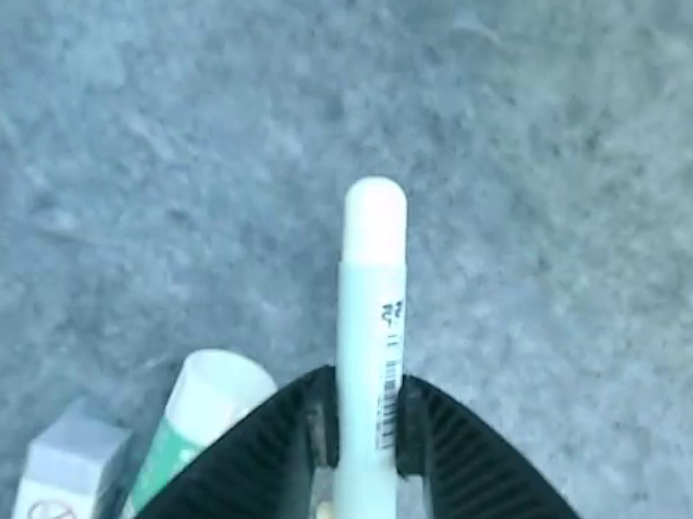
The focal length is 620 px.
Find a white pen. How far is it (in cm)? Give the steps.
Location: (374, 257)
Edges: (337, 389), (397, 392)
Size in pixels = sqrt((397 - 337)^2 + (392 - 389)^2) = 60 px
Real size ≈ 1.2 cm
Depth = focal length * real size / size in pixels = 620 * 1.2 / 60 = 12.4 cm
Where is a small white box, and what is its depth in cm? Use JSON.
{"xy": [53, 516], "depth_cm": 13.2}
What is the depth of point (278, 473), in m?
0.097
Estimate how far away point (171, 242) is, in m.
0.133
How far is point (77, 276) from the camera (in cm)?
13.4
